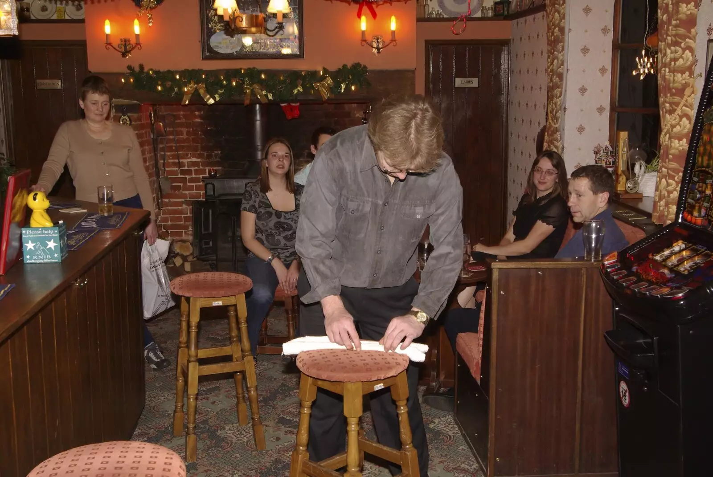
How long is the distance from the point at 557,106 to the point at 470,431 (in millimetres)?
2322

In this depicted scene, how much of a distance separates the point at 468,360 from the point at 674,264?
1.09 metres

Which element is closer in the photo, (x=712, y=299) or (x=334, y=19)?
(x=712, y=299)

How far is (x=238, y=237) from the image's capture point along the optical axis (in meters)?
5.96

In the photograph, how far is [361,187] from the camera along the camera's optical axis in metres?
2.12

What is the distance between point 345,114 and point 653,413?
4581mm

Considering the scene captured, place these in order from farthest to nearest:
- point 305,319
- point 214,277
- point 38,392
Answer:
point 214,277, point 305,319, point 38,392

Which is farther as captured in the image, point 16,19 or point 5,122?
point 5,122

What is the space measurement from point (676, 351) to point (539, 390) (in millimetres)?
722

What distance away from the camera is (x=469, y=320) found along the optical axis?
3.14 metres

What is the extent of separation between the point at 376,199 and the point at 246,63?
3.85 meters

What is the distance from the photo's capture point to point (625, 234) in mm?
3184

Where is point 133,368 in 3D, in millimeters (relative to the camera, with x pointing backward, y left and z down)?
(-3107, 989, 577)

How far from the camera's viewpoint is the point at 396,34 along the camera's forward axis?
5.62 metres

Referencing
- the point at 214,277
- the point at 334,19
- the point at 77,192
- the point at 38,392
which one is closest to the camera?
the point at 38,392

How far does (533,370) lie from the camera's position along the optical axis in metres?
2.65

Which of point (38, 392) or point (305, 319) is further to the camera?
point (305, 319)

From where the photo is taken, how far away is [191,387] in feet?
9.46

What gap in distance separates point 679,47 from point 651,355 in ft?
5.02

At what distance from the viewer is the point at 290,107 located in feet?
20.5

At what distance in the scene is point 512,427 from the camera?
2.69 metres

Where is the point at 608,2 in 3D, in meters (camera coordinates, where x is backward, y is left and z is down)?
(-4.25, -1.53, -1.43)

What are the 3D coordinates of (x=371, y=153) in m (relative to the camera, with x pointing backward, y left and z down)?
(-2.10, -0.04, -0.25)
